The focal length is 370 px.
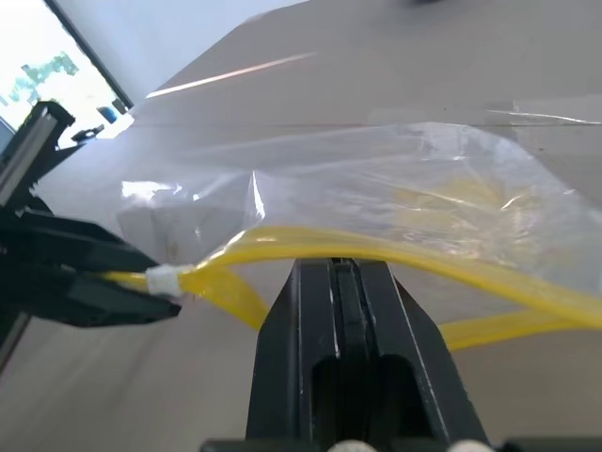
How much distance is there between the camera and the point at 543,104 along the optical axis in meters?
0.229

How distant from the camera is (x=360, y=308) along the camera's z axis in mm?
67

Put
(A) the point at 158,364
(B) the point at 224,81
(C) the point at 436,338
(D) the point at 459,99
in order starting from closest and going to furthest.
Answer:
(C) the point at 436,338, (A) the point at 158,364, (D) the point at 459,99, (B) the point at 224,81

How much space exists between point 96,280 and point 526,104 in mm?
261

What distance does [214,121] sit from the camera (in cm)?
43.8

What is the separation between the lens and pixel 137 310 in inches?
4.58

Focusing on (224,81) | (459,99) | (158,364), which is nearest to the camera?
(158,364)

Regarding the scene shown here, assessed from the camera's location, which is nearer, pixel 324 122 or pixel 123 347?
pixel 123 347

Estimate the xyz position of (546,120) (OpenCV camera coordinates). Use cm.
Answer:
(14.8, -6.4, 21.7)

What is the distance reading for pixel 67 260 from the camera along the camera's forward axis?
0.125 metres

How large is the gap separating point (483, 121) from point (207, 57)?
1.961 ft

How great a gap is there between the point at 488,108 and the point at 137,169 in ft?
1.209

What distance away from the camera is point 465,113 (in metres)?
0.253

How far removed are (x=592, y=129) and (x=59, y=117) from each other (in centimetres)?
26.1

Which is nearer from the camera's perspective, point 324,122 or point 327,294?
point 327,294

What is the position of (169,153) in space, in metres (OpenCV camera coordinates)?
(-0.148, -0.088, 0.428)

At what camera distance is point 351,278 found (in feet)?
0.237

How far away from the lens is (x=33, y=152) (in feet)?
0.466

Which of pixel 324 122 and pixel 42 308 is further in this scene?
pixel 324 122

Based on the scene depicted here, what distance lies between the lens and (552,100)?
0.749 feet

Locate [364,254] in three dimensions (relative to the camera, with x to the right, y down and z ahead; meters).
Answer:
(0.015, 0.006, 0.084)

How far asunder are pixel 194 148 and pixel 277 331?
0.372 metres

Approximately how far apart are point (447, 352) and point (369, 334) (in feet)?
0.042
